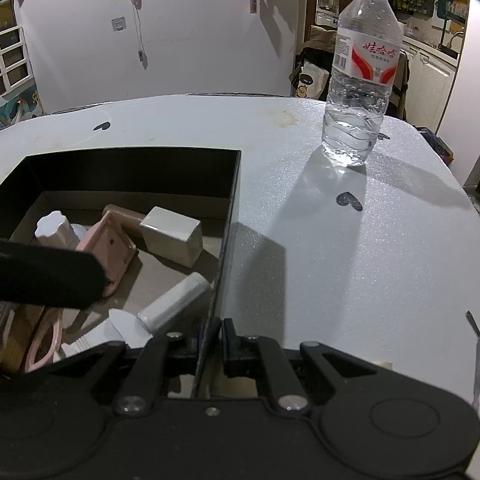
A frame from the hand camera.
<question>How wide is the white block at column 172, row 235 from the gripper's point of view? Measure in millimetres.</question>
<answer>33 mm</answer>
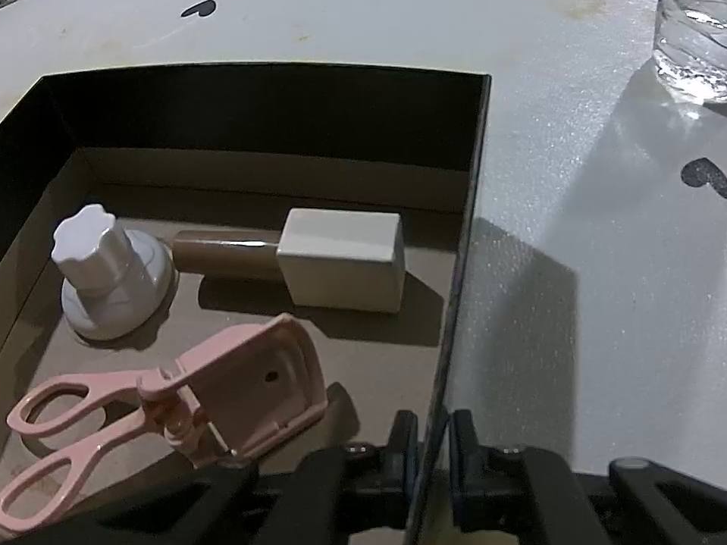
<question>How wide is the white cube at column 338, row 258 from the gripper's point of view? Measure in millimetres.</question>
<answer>41 mm</answer>
